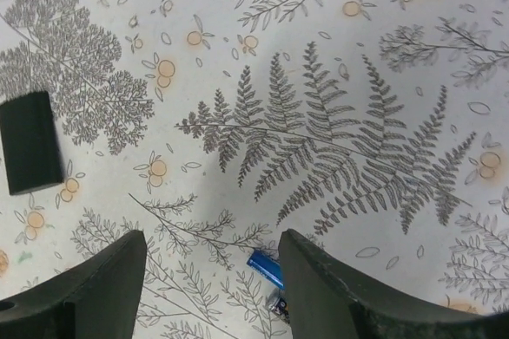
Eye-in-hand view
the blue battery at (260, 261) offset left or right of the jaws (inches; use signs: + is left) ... -1
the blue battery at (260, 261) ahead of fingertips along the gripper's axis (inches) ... 1
